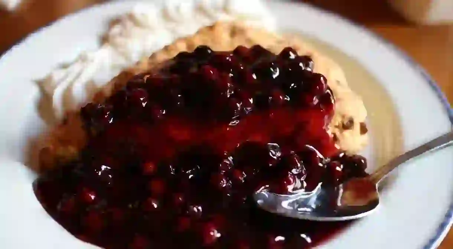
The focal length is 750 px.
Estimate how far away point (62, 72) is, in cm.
30.3
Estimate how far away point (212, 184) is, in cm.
24.9
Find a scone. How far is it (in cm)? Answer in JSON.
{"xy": [228, 40], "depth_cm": 30.4}
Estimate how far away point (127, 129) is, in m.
0.264
